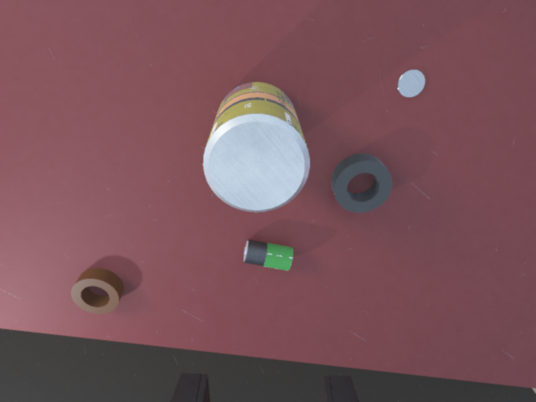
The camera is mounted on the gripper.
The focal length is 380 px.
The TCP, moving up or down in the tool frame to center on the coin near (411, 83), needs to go 5 cm up.
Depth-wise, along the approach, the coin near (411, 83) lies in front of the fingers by 27 cm.
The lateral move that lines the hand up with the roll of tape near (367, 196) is 10 cm right.
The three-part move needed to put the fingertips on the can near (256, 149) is 1 cm left, 3 cm up and 16 cm forward.
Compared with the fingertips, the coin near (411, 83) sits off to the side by 13 cm right.
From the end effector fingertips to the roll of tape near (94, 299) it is 39 cm.
